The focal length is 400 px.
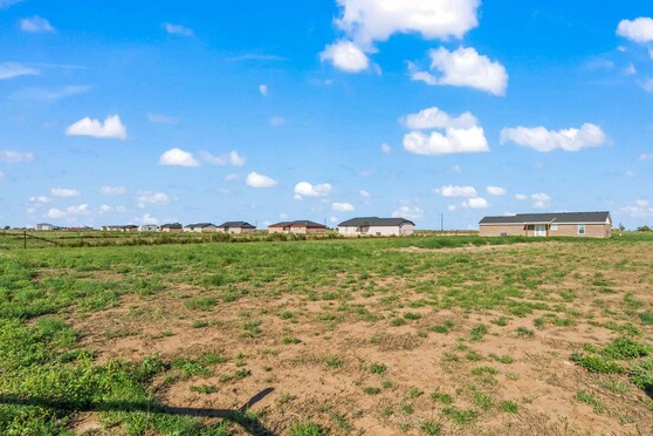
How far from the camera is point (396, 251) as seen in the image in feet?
108

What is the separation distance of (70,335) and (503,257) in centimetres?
2644

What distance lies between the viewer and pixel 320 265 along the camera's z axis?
2122 cm

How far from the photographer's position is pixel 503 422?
484cm

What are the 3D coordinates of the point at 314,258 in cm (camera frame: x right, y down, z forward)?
(-75, 262, 2550)

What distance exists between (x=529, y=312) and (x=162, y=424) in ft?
30.8

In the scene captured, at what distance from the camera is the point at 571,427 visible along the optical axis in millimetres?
4690

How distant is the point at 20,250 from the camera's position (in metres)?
33.7

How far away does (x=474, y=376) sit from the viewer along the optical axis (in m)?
6.23

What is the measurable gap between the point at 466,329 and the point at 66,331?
869cm

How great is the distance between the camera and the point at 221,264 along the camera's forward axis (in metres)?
21.7

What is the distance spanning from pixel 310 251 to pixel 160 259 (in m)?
11.0

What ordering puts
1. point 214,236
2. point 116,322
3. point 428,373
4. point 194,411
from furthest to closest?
point 214,236, point 116,322, point 428,373, point 194,411

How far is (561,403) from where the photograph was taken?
528cm

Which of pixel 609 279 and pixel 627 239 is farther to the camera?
pixel 627 239

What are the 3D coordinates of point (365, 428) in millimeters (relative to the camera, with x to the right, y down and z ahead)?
(481, 2564, 4779)

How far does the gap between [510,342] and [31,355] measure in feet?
29.4

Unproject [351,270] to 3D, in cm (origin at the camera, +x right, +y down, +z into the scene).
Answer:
(126, 261, 1965)

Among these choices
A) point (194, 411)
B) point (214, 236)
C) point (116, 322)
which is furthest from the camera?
point (214, 236)

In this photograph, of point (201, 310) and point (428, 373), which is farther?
point (201, 310)

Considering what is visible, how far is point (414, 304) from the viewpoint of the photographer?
11510 mm

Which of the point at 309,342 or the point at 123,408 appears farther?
the point at 309,342

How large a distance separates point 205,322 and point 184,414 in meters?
4.66
